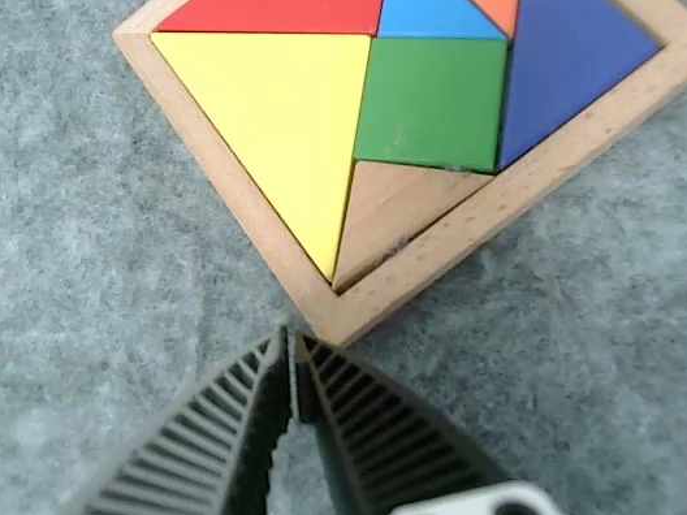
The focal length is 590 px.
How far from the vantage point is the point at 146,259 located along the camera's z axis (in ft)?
0.558

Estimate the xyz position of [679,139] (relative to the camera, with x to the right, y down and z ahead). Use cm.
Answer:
(8.3, -2.9, 14.4)

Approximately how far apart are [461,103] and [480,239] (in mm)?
36

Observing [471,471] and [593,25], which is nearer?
[471,471]

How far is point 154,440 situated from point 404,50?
0.116 meters

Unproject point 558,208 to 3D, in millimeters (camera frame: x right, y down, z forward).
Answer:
(54, -12, 147)

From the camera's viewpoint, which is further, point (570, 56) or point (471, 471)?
point (570, 56)

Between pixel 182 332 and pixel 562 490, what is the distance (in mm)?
103

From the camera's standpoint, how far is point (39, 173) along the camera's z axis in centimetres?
18.7

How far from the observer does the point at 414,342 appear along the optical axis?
0.484 feet

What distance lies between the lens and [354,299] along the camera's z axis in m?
0.146

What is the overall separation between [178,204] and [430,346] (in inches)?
3.27

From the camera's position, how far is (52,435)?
0.542 feet

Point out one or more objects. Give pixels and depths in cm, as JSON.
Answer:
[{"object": "green square", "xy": [431, 103], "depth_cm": 15.2}]

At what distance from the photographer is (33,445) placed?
16.6cm

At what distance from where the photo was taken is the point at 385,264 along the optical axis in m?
0.145

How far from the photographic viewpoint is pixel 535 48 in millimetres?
150
